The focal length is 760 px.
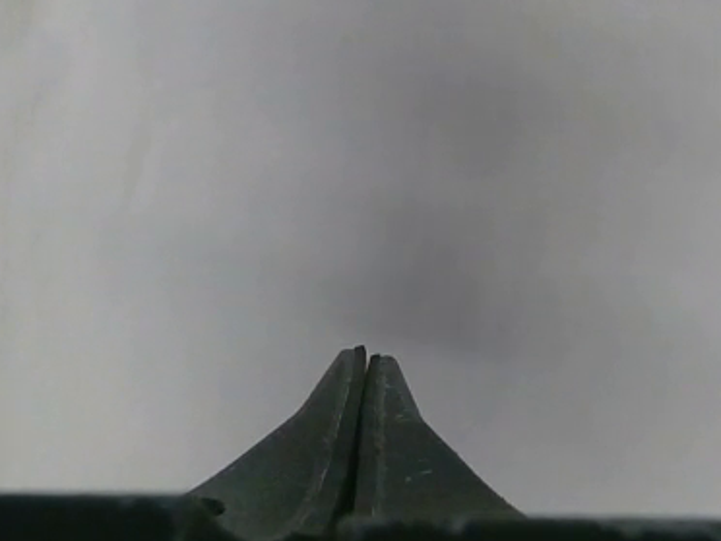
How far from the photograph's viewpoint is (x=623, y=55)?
0.624 ft

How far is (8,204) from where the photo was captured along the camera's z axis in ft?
0.61

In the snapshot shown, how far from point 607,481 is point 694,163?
0.10m

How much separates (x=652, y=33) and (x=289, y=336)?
122 mm

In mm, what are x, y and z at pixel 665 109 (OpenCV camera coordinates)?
(80, -42, 196)

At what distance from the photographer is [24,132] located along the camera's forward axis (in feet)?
0.59

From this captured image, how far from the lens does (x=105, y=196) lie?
0.19 metres

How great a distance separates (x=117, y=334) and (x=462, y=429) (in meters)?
0.10

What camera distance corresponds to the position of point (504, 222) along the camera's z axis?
0.20 m

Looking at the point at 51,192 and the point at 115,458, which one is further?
the point at 115,458

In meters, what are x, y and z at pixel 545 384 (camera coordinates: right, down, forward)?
(0.054, 0.033, 0.219)

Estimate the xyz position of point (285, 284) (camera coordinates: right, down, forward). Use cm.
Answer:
(-1.9, 0.4, 20.0)

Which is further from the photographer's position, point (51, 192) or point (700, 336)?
point (700, 336)

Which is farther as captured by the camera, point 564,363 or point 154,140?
point 564,363

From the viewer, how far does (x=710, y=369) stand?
22.3 centimetres

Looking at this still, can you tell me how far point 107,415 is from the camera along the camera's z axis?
20.6 cm

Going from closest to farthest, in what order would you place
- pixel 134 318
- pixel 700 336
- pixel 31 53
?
1. pixel 31 53
2. pixel 134 318
3. pixel 700 336

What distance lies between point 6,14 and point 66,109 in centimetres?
2.3

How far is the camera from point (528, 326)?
21.2cm

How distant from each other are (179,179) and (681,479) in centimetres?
17.8

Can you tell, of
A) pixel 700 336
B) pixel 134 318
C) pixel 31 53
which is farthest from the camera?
pixel 700 336

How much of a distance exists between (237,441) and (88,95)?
0.324 feet

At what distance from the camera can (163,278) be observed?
0.20 m
